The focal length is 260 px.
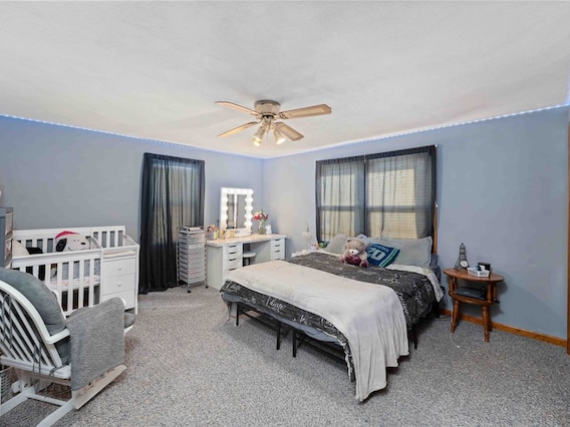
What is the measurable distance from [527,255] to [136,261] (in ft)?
15.1

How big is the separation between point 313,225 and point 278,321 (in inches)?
104

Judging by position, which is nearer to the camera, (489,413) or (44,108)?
(489,413)

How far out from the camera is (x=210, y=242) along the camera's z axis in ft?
14.4

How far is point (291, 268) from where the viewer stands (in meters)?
3.06

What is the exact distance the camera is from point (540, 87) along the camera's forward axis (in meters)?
2.27

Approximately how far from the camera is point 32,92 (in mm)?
2405

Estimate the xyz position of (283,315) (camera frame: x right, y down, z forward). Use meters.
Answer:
(-0.02, 0.94, 2.40)

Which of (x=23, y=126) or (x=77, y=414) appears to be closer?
(x=77, y=414)

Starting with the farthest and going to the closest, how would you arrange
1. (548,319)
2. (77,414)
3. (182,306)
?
(182,306)
(548,319)
(77,414)

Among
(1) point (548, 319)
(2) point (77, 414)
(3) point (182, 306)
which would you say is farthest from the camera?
(3) point (182, 306)

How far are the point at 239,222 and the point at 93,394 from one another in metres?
3.77

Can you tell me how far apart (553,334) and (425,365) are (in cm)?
159

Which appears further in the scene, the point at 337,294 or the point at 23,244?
the point at 23,244

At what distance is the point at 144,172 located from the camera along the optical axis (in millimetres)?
4109

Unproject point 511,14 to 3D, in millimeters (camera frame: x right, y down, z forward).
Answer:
(1198, -1056, 1409)

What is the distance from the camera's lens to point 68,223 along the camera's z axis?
3.54m

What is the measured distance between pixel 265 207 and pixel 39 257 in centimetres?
384

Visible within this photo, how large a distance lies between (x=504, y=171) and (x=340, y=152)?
223 cm

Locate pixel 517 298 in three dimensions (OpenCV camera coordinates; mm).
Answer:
(2568, 939, 2941)

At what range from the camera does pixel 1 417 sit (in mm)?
1683

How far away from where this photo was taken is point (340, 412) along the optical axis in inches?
70.9

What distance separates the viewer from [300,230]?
5.19m
